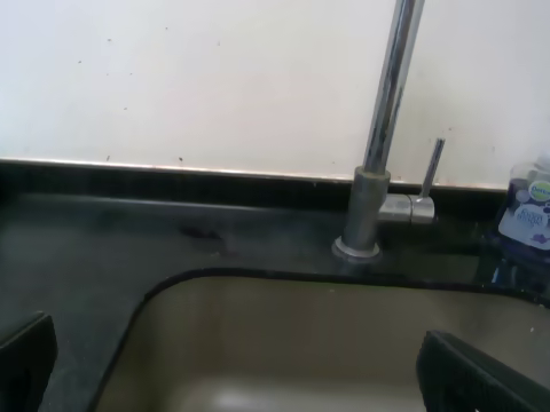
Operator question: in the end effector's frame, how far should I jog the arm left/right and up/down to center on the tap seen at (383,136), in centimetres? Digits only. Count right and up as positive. (14.0, -3.6)
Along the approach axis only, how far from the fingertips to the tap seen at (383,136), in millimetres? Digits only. 296
